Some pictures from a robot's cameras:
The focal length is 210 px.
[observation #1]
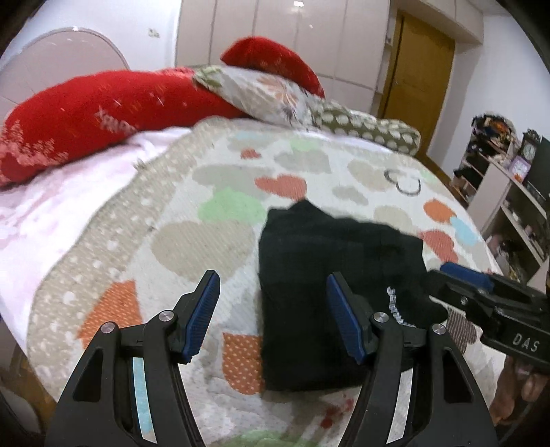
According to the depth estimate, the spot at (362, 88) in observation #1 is 165 centimeters from the camera.
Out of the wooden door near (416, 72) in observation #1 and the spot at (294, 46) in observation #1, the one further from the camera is the wooden door near (416, 72) in observation #1.
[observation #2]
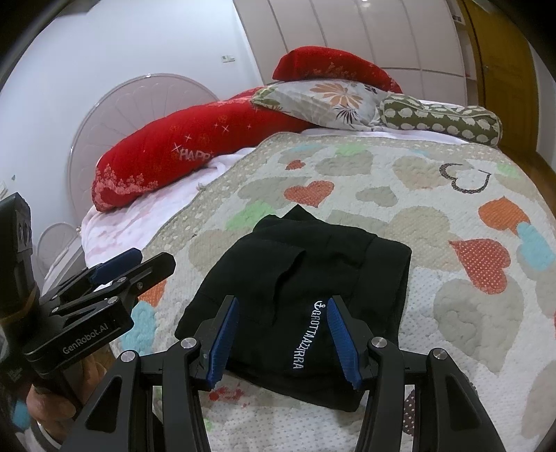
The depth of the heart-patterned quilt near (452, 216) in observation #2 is 23 centimeters.
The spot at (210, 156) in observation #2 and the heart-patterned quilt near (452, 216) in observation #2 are 70 centimeters apart.
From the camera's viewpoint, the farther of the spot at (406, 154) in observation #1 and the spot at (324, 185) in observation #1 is the spot at (406, 154) in observation #1.
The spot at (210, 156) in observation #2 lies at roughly 67 centimeters from the camera.
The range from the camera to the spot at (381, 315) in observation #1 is 7 centimeters.
